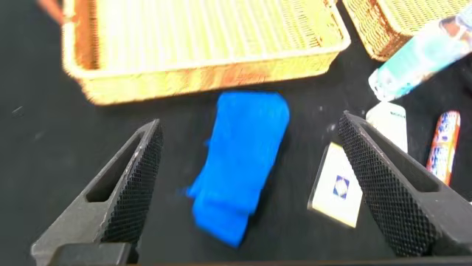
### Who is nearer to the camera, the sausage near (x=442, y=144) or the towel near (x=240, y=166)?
towel

